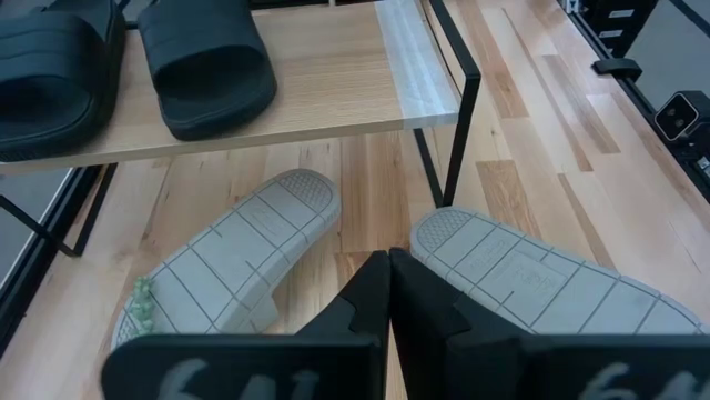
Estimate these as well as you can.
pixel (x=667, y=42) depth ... 56.9 cm
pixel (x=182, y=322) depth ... 27.6 cm
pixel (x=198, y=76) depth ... 27.3 cm
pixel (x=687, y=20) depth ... 60.4 cm
